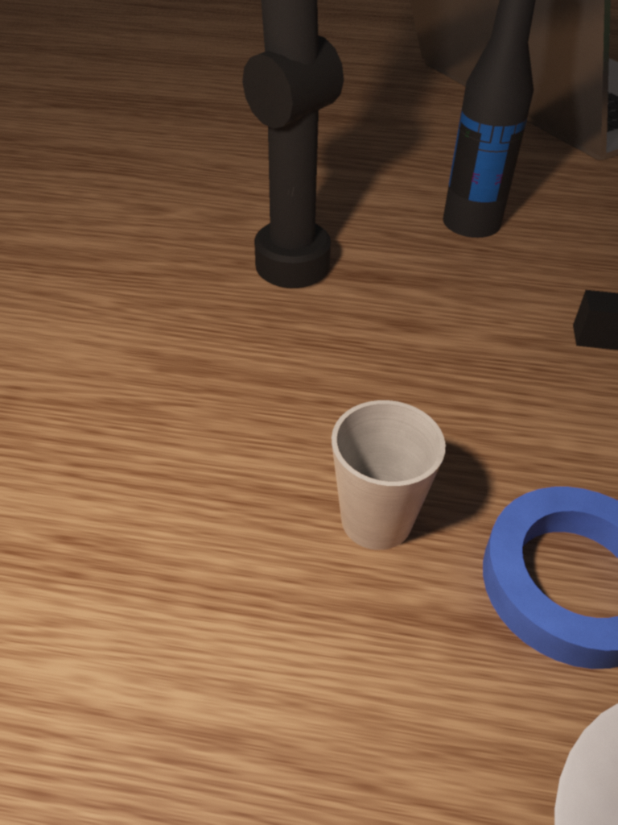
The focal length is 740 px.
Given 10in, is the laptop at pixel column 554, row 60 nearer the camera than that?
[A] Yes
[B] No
[B]
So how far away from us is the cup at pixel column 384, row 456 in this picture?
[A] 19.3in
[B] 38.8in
[A]
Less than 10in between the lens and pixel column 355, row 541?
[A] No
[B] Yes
[A]
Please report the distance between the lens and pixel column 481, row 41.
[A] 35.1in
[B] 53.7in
[A]
